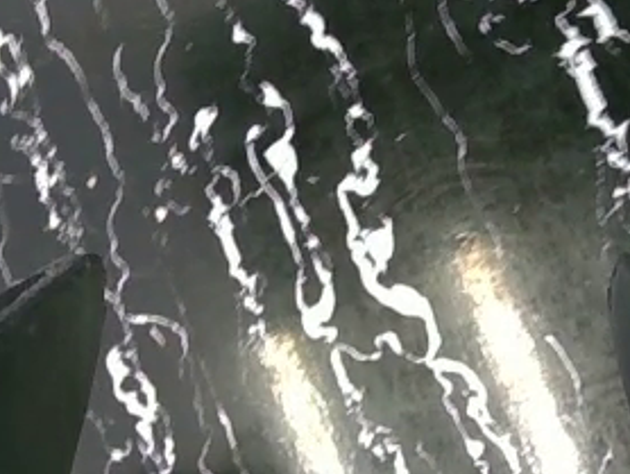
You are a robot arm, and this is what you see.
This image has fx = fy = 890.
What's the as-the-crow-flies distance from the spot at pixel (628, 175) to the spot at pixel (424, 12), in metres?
Estimated: 0.108 metres.
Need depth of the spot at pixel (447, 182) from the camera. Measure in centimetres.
Its depth is about 37.7 centimetres.
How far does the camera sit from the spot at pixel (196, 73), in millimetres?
Around 434 millimetres.
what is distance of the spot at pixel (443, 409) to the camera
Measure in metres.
Its depth is about 0.396 metres.
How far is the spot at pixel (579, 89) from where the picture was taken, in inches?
About 13.5 inches.
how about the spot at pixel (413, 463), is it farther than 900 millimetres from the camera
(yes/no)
No
